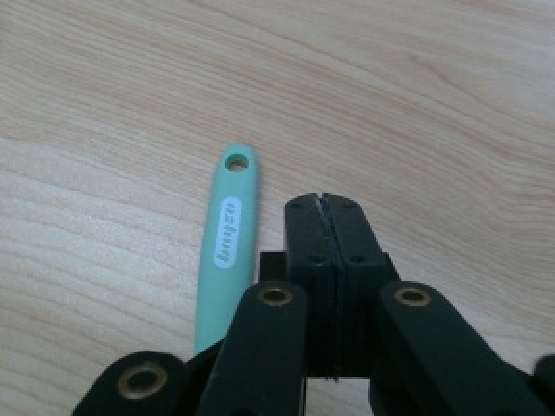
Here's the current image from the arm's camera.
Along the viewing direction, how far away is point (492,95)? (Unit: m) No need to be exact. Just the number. 0.17
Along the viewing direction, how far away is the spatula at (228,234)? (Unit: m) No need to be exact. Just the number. 0.14
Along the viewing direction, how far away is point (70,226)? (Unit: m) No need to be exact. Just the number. 0.15
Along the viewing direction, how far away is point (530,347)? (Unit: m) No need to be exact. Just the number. 0.13
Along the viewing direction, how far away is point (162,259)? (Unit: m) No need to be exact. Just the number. 0.14
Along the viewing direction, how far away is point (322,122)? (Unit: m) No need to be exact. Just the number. 0.16
